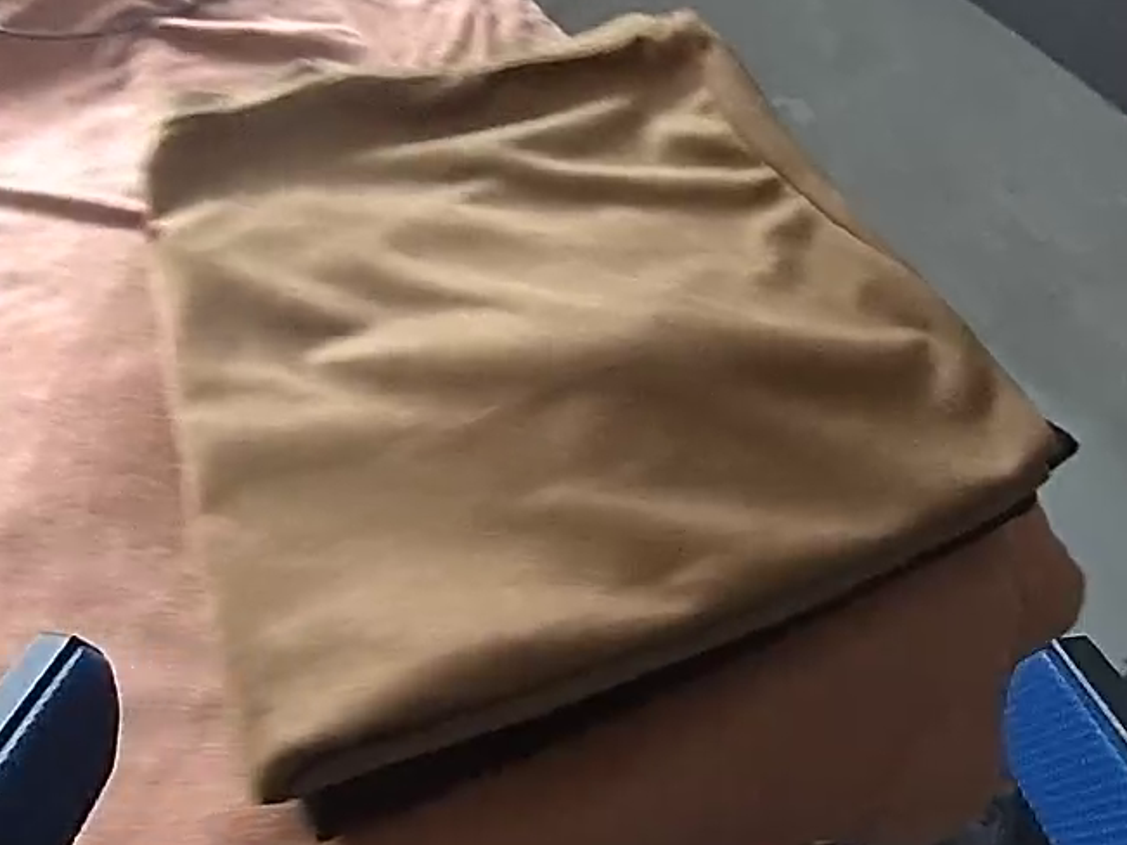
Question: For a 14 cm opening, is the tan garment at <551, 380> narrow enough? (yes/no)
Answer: No.

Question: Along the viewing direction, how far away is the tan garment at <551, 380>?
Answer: About 37.7 cm.

